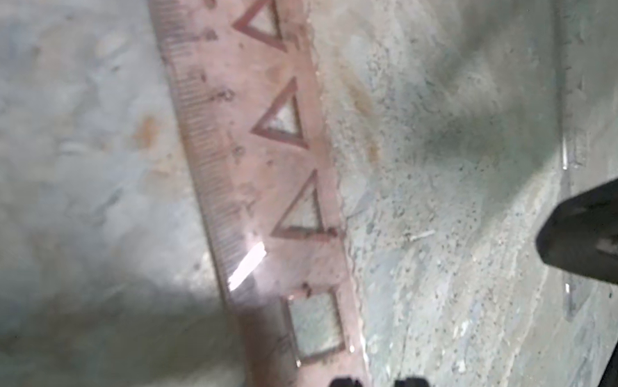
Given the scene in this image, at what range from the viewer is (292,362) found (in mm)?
111

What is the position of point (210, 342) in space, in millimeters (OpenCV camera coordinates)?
(-18, 26, 97)

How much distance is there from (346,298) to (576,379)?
196 millimetres

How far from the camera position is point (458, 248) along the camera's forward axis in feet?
0.492

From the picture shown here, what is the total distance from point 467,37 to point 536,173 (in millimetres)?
73

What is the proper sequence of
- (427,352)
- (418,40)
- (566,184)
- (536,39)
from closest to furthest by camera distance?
(418,40) → (427,352) → (536,39) → (566,184)

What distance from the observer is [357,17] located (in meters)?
0.107

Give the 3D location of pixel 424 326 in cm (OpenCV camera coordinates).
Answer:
(3.6, 3.7, 14.3)

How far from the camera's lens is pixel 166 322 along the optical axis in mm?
90

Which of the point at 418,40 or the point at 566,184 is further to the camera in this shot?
the point at 566,184

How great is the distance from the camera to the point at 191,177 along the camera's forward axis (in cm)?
8.8

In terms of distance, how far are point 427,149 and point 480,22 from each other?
45 mm

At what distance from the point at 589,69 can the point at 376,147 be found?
0.509ft

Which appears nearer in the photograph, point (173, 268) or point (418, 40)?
point (173, 268)

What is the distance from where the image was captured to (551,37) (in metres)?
0.173

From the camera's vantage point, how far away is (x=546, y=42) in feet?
0.564

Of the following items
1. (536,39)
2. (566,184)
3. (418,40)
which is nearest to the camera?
(418,40)

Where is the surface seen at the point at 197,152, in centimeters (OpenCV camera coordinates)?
(-1.9, -0.7, 8.8)

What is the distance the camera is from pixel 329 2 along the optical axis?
0.331 ft

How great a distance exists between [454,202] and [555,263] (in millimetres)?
36

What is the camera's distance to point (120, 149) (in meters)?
0.080

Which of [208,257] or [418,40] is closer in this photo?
[208,257]

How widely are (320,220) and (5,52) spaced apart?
64mm
